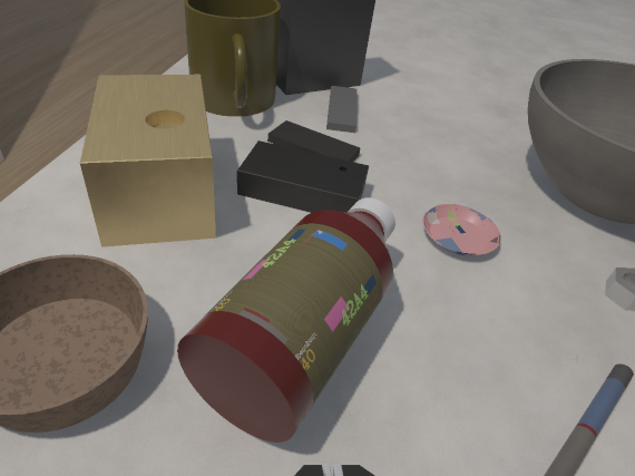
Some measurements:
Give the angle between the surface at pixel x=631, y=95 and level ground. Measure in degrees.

69°

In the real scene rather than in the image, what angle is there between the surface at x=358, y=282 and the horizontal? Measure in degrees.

46°

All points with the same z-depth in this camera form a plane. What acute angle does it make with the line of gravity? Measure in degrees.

42°

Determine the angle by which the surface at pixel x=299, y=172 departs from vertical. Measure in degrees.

90°

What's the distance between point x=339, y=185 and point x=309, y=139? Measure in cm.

8.9 cm

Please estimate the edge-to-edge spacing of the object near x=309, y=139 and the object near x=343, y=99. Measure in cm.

2.2 cm

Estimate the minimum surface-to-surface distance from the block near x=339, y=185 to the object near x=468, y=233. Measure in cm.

4.8 cm

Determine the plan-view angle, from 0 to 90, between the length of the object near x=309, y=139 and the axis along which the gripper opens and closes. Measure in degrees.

31°

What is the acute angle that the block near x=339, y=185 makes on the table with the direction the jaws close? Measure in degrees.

17°

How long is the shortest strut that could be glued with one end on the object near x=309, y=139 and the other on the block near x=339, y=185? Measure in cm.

1.7 cm

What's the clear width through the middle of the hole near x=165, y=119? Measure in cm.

2.5 cm

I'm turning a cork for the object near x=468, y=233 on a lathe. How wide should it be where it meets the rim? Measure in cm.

5.4 cm

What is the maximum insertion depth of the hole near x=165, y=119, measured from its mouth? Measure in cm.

1.0 cm

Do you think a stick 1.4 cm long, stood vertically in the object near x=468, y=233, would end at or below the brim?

No

